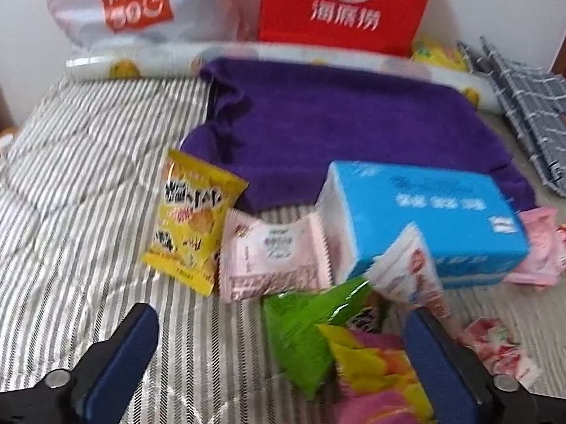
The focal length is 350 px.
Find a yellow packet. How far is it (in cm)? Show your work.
Position in the image: (199, 191)
Endpoints: (172, 276), (209, 164)
Size in the image = sqrt((209 - 172)^2 + (276 - 164)^2) = 118 px
True size: about 7.9 cm
Depth = focal length * true size / size in the image = 350 * 7.9 / 118 = 23.4 cm
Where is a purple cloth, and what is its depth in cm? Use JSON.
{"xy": [278, 122], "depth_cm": 36.4}
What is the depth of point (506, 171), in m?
0.33
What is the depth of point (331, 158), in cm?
33.5
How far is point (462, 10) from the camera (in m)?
0.51
